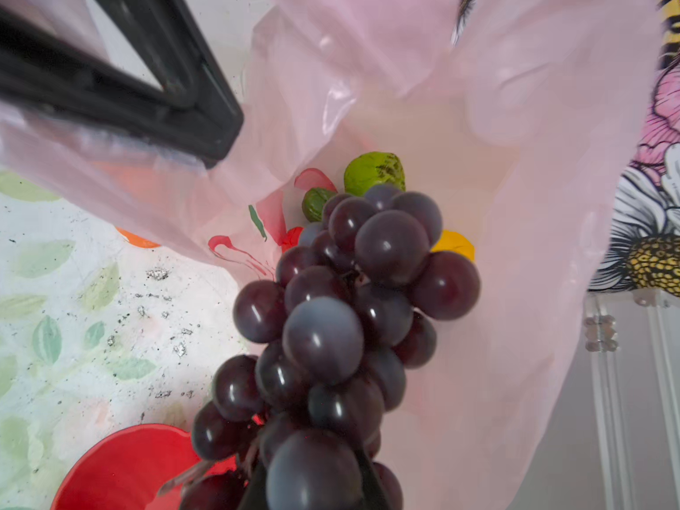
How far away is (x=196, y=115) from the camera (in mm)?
74

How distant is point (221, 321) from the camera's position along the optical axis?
277mm

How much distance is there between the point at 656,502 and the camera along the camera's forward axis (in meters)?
0.224

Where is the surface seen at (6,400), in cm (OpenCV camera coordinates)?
(-25.7, 10.4, 20.0)

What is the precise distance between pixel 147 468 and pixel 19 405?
110 millimetres

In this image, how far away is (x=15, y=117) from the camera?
5.1cm

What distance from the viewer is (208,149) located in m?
0.076

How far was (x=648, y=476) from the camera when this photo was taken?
9.10 inches

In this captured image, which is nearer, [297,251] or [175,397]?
[297,251]

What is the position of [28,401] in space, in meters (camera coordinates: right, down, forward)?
(-0.244, 0.107, 0.205)

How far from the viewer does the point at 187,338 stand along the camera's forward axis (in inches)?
10.28

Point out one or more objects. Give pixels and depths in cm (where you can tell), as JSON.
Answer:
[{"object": "green fruit", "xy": [374, 172], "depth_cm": 32.4}, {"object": "yellow fruit", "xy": [455, 244]}, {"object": "grapes", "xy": [338, 321]}]

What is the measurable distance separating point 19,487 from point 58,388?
6.6cm

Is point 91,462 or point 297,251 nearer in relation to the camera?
point 297,251

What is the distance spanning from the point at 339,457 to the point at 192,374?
0.245m

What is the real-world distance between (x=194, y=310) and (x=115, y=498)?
142 mm

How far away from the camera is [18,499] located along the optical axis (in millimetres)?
187

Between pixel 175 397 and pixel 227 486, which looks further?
pixel 175 397
